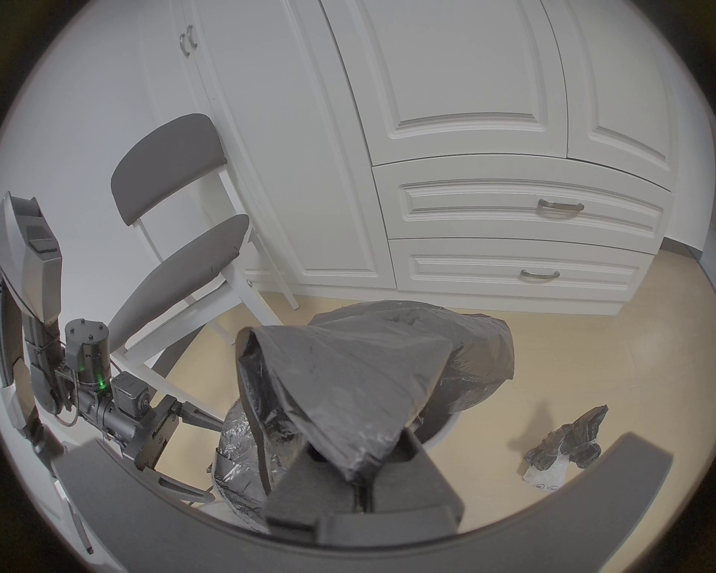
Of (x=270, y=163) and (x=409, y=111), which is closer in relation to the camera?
(x=409, y=111)

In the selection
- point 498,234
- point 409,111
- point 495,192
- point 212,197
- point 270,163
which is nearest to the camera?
point 409,111

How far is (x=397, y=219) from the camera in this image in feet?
1.422

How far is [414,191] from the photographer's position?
1.228ft

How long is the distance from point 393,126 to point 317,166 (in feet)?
0.639

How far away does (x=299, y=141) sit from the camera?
0.369 meters

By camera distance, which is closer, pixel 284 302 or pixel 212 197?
pixel 212 197

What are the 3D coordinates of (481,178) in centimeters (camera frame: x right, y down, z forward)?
(23.8, -20.7, 30.3)

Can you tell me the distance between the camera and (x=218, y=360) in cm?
67.5

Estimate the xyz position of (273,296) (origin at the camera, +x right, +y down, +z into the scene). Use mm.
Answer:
(-414, 47, 900)

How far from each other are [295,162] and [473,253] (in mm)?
486

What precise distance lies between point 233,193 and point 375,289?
53.6 centimetres

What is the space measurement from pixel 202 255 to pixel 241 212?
0.296 meters

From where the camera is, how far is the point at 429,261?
0.485 metres

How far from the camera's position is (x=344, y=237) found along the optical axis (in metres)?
0.526

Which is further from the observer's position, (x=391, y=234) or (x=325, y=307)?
(x=325, y=307)

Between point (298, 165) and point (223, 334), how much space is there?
0.721 m

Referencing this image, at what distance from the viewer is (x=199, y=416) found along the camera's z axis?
16.9cm

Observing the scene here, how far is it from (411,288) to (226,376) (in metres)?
0.738

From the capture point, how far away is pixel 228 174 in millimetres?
481

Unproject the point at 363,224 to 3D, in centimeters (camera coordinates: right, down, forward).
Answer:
(1.6, -15.8, 47.8)

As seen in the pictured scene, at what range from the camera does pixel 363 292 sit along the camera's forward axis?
671 mm

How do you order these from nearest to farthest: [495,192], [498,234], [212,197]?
[495,192] → [498,234] → [212,197]
